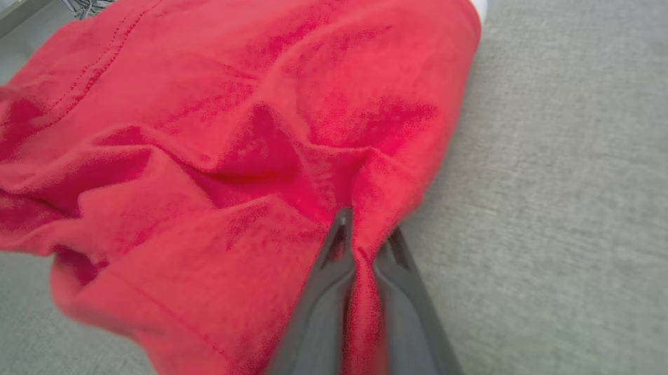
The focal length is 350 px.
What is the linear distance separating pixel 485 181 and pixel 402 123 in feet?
0.125

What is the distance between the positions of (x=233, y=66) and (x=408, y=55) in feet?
0.198

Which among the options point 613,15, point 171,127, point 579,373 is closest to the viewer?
point 579,373

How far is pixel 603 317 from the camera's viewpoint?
0.257 feet

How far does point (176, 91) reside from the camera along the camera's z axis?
0.411 ft

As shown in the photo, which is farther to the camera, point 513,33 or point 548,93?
point 513,33

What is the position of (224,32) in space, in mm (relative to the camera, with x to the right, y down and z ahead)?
(-40, -57, 130)

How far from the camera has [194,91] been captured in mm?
124

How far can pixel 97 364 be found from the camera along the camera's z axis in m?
0.126

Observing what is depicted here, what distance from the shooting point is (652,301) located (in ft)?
0.251

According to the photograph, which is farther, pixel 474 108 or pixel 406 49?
pixel 474 108

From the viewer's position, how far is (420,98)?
0.319 ft

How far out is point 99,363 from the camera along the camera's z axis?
0.126 m

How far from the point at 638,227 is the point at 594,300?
2.7cm

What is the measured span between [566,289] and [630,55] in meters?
0.107

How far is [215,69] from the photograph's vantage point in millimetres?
124

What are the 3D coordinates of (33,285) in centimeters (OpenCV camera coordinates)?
(-13.8, 4.5, 16.3)

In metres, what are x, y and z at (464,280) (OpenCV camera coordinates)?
(0.038, 0.027, 0.096)

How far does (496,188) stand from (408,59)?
51 mm

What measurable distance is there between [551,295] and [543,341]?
0.013m

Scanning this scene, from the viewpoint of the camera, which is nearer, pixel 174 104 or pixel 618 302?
pixel 618 302

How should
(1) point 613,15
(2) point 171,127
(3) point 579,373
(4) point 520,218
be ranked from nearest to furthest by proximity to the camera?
(3) point 579,373 < (4) point 520,218 < (2) point 171,127 < (1) point 613,15

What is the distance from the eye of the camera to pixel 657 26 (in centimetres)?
13.0
